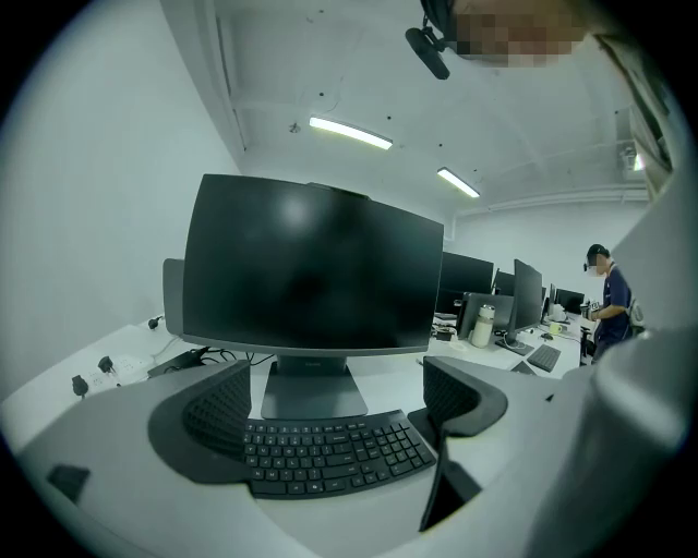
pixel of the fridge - Not found
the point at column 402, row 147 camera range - 249 cm
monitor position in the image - column 310, row 268
